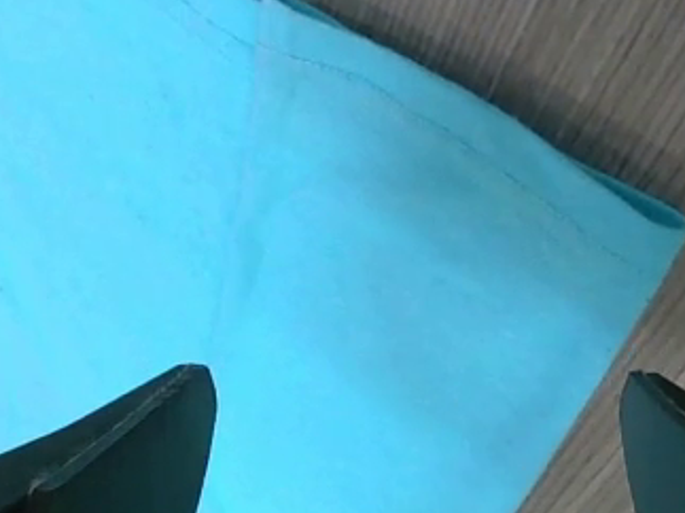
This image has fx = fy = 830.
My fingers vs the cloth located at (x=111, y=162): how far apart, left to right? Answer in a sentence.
To be in line with the cloth located at (x=111, y=162), the fingertips should slide 9.5 cm to the left.

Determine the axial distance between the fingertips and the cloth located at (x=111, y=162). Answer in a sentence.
The gripper's remaining advance to be level with the cloth located at (x=111, y=162) is 10.9 cm.

